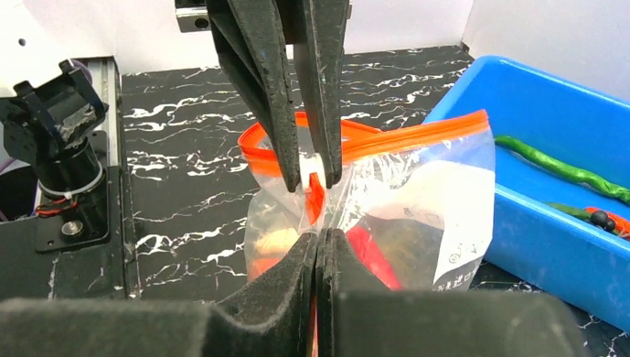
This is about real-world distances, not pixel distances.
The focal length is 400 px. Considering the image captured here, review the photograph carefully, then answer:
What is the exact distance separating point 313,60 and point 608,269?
370 mm

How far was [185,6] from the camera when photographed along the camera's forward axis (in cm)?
17.7

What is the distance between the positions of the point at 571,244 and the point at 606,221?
15.6 cm

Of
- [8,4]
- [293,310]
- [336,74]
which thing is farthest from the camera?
[8,4]

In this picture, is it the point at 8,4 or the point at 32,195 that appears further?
the point at 32,195

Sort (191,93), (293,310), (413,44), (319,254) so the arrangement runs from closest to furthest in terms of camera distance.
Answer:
(293,310) < (319,254) < (191,93) < (413,44)

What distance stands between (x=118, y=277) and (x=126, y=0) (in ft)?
1.54

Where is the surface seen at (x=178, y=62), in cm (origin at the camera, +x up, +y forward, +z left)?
(21.2, 75.2, 24.9)

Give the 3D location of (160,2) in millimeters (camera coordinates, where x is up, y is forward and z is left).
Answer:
(290, 677, 253)

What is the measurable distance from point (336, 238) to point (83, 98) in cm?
38.6

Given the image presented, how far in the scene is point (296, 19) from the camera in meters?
0.15

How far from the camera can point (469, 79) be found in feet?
1.71

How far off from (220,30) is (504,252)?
382 millimetres

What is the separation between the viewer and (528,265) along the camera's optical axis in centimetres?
41.2

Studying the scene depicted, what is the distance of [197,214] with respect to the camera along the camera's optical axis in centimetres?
48.0

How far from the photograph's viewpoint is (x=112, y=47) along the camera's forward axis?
703 mm

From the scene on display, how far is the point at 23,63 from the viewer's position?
1.214 ft

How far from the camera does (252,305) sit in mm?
79

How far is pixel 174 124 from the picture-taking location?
1.977 feet

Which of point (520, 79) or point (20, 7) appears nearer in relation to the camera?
point (20, 7)

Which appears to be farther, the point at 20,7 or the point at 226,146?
the point at 226,146

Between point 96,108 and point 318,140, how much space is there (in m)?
0.37

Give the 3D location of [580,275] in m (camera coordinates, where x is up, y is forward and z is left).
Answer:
(-0.098, 0.376, -0.267)
